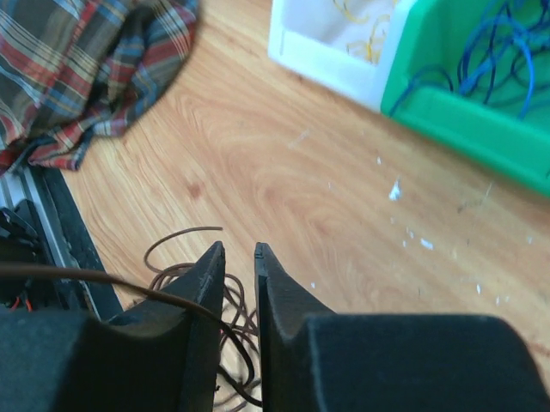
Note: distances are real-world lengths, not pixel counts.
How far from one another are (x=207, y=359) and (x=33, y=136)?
0.46 meters

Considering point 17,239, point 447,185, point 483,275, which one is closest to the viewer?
point 483,275

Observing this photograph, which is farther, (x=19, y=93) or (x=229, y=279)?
(x=19, y=93)

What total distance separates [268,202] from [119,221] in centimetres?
16.3

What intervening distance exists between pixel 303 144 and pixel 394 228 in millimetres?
103

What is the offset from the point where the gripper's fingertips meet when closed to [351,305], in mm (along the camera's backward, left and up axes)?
(-95, -63, -46)

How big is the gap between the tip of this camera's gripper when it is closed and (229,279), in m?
0.14

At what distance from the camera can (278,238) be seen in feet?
0.93

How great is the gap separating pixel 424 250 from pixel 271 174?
13.2 centimetres

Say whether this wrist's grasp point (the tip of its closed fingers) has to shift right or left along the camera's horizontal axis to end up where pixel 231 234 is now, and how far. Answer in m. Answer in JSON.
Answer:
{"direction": "left", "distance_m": 0.022}

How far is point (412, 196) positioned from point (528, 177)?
0.07 m

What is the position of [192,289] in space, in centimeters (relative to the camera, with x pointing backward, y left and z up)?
(-9.4, 2.1, -2.1)

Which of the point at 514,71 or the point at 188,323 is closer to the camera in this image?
the point at 188,323

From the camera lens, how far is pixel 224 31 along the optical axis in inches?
16.14

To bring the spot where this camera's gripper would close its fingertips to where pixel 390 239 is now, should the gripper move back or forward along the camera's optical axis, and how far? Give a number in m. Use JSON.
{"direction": "forward", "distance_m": 0.102}

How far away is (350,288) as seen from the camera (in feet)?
0.81

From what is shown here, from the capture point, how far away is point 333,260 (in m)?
0.26

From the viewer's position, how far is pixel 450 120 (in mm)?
224

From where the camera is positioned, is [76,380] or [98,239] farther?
[98,239]

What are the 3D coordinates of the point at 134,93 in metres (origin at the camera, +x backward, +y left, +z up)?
(-0.404, 0.157, 0.127)

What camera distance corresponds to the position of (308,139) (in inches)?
12.11

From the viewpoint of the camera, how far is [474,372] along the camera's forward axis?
0.105 ft

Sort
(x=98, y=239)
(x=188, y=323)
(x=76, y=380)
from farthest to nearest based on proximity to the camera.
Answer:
(x=98, y=239) → (x=188, y=323) → (x=76, y=380)

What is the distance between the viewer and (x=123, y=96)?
403 mm

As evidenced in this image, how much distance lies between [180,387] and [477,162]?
0.24 m

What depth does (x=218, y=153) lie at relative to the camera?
1.123 feet

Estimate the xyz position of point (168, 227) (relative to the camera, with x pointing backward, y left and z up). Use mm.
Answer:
(-331, 97, -20)
